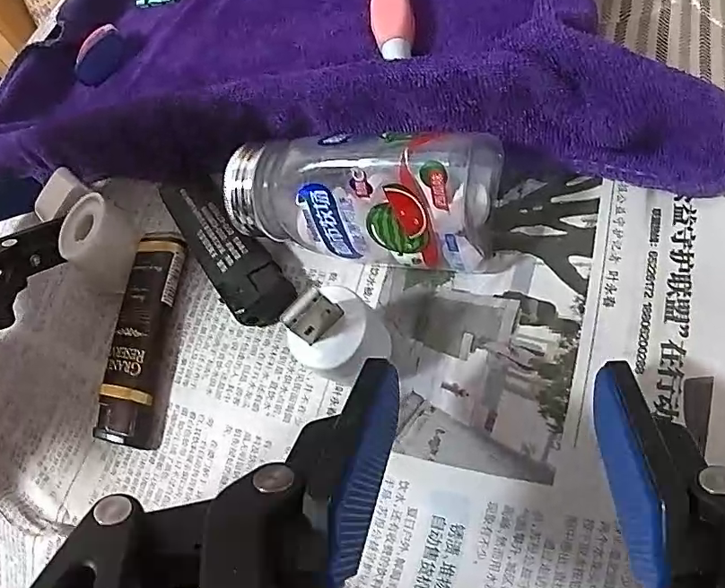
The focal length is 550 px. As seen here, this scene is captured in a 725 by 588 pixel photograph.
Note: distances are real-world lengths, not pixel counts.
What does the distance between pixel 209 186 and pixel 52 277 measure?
11.0cm

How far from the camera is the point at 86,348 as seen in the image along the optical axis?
21.0 cm

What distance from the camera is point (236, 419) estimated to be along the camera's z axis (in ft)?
0.550

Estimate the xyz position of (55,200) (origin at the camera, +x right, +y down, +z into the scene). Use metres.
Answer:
(-0.143, -0.037, 0.222)

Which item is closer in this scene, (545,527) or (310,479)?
(310,479)

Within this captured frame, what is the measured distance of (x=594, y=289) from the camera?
0.450 feet

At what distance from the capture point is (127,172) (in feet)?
0.767

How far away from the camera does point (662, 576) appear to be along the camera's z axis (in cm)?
6.1

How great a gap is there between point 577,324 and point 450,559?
0.070 meters

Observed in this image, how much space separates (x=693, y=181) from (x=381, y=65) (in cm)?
9.5

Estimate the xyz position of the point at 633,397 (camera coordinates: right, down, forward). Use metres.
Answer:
(0.051, 0.021, 0.096)

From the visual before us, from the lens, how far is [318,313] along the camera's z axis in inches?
5.56

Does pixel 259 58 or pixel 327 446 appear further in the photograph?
pixel 259 58

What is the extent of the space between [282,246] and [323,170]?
0.158ft

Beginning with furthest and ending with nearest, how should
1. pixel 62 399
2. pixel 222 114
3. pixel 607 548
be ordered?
pixel 62 399 → pixel 222 114 → pixel 607 548

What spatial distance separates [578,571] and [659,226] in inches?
3.73

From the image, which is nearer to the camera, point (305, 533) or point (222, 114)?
point (305, 533)

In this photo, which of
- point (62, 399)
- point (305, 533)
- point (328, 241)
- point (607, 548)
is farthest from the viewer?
point (62, 399)

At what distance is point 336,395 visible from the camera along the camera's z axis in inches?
6.20

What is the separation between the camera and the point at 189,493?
0.164 metres

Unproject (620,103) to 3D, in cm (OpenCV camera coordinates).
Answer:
(6.5, -4.9, 12.3)

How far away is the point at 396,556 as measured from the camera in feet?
0.435

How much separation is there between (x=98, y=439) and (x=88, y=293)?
0.221 ft
